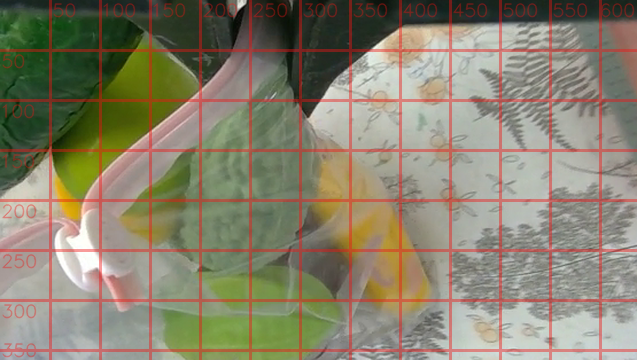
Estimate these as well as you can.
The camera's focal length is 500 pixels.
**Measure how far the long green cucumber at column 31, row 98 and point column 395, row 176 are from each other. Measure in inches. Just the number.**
11.3

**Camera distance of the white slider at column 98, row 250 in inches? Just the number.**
3.9

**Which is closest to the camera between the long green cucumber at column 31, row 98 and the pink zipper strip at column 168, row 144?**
pink zipper strip

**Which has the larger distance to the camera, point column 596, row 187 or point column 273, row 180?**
point column 596, row 187

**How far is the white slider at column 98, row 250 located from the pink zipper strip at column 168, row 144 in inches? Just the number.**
1.1

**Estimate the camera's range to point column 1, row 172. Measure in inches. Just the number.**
6.1

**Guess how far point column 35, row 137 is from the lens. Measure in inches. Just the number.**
5.4

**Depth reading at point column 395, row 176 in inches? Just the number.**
14.9

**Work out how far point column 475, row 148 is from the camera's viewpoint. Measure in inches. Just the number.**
14.0

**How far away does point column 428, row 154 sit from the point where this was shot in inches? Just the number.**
14.5

